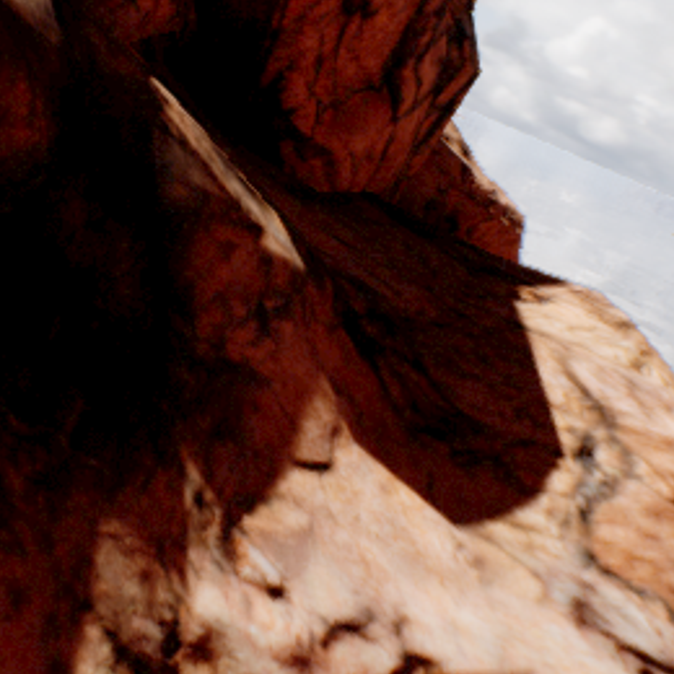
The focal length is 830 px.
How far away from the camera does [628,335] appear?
16992 mm

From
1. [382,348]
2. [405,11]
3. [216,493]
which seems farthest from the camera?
[405,11]

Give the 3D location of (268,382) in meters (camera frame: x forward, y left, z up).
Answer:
(10.08, 0.85, -0.48)

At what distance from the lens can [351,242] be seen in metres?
14.3

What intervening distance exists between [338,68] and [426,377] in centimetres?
624

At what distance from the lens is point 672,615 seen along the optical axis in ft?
38.4

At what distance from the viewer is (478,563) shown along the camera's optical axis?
10608mm

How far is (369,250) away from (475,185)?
13.8 metres

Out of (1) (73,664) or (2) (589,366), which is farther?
(2) (589,366)

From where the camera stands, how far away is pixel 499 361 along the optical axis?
1408cm

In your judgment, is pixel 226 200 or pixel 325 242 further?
pixel 325 242

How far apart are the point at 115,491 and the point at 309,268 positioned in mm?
4643

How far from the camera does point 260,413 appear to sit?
977cm

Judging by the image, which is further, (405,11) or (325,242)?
(405,11)

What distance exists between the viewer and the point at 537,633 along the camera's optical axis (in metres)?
10.3

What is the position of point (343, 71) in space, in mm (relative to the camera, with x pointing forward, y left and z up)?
(15690, -139, 5116)

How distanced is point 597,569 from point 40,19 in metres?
9.24

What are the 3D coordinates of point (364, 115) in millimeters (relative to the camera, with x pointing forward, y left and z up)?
(16538, -529, 4455)

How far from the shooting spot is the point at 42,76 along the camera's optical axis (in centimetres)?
739

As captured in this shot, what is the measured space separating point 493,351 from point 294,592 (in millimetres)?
6691

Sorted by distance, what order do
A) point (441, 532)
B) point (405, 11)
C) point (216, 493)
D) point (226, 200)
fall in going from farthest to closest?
point (405, 11)
point (441, 532)
point (226, 200)
point (216, 493)

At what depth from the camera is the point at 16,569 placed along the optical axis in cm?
668

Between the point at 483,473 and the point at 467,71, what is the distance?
37.9ft
